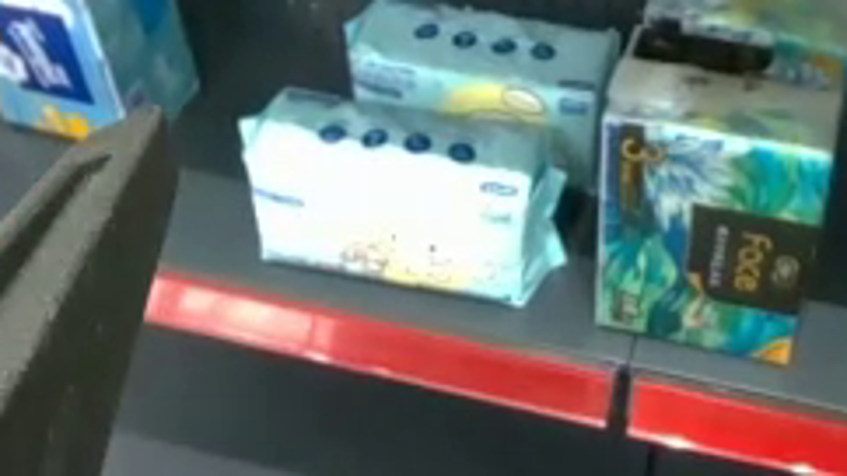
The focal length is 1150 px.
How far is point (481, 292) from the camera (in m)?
0.760
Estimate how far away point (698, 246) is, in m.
0.684
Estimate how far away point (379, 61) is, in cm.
81.5
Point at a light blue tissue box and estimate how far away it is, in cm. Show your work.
Location: (407, 194)
Endpoints: (245, 171), (552, 222)
Apparent span = sqrt((552 - 245)^2 + (222 - 171)^2) = 311 px
Actual span: about 20.1 cm
Depth = focal length * actual span / apparent span = 1150 * 20.1 / 311 = 74.3 cm
